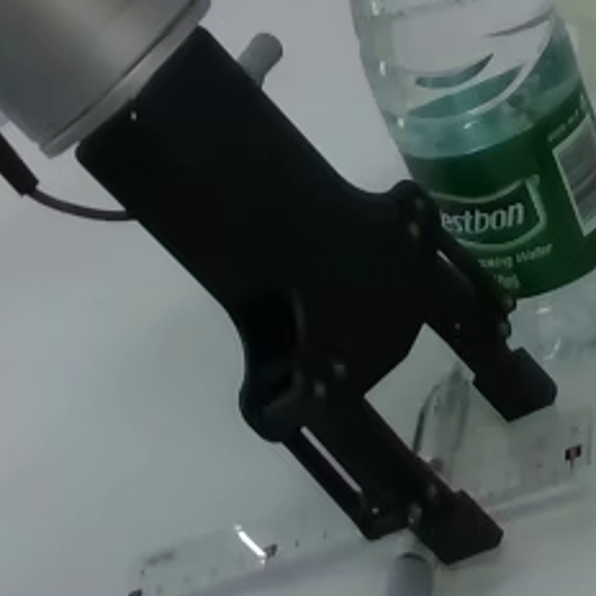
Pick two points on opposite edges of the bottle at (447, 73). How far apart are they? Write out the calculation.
True size ≈ 5.9 cm
Edge pixels: (373, 100), (567, 32)
Size in pixels = sqrt((567 - 373)^2 + (100 - 32)^2) = 206 px
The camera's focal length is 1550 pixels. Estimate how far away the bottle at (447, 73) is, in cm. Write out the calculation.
Depth = focal length * true size / size in pixels = 1550 * 5.9 / 206 = 44.4 cm
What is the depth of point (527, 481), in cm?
45.1
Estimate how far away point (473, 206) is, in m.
0.458
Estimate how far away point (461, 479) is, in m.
0.464
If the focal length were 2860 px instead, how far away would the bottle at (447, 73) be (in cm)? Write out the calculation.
Depth = focal length * true size / size in pixels = 2860 * 5.9 / 206 = 81.9 cm
